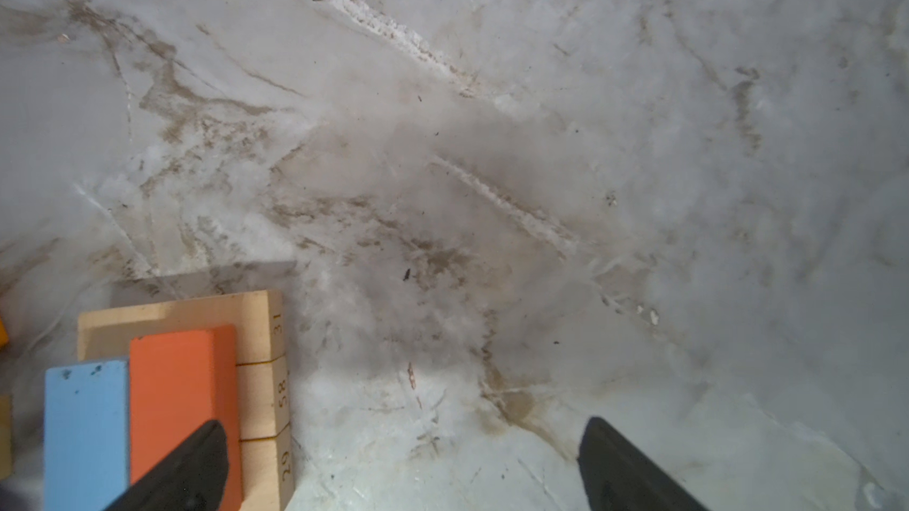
Operator: As seen from the camera, a string stretched from the light blue block located at x=86, y=390 to the gripper would run in which direction, left or right?
Robot: Right
Operator: Right or left: which direction should I push the light blue block located at x=86, y=390 to close its gap with the photo's centre line?
Robot: Right
